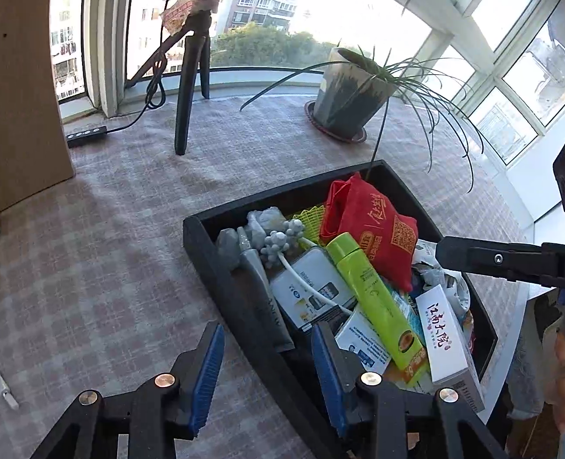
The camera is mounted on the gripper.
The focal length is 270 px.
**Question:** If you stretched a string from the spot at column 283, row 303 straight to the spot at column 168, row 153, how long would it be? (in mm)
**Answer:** Roughly 226 mm

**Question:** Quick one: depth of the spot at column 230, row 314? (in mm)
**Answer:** Roughly 204 mm

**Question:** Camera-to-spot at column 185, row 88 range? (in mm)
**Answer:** Roughly 266 mm

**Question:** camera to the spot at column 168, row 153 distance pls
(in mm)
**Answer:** Roughly 301 mm

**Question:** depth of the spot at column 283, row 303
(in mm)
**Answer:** Roughly 225 mm

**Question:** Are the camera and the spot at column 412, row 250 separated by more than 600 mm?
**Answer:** No

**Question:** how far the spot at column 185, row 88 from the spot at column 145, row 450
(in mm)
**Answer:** Roughly 324 mm

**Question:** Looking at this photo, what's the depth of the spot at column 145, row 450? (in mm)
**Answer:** Roughly 40 mm

